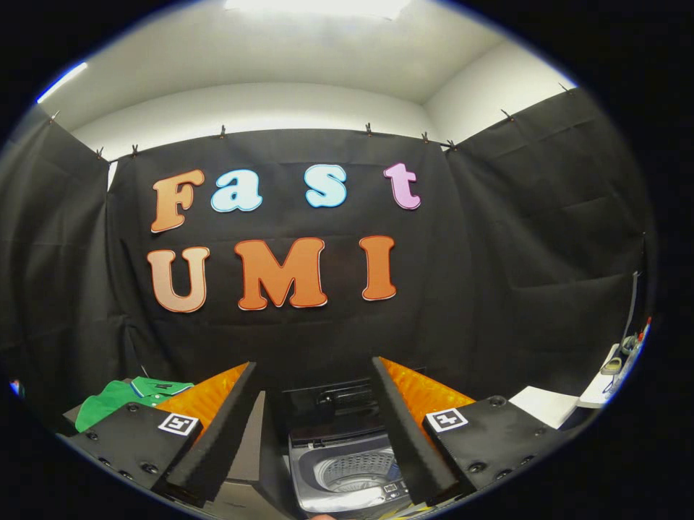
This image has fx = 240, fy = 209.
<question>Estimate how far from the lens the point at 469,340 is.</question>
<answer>115.7 cm</answer>
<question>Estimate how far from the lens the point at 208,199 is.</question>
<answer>94.8 cm</answer>
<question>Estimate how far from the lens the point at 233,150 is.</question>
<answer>102.1 cm</answer>
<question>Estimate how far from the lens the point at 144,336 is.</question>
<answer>81.6 cm</answer>
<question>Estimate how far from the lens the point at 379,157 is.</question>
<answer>121.4 cm</answer>
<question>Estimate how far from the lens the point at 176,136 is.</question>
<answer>96.2 cm</answer>
